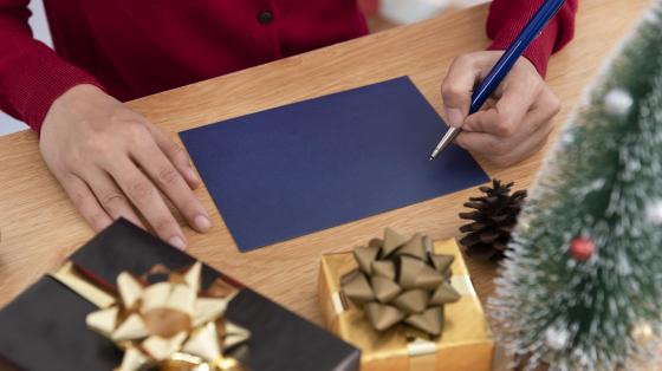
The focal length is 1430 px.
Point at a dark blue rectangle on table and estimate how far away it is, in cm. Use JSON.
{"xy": [326, 162], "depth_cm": 101.1}
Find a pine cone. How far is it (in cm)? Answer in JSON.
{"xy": [491, 221], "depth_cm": 92.5}
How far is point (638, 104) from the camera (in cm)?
76.0
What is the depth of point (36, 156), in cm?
101.5
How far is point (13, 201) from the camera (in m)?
0.977
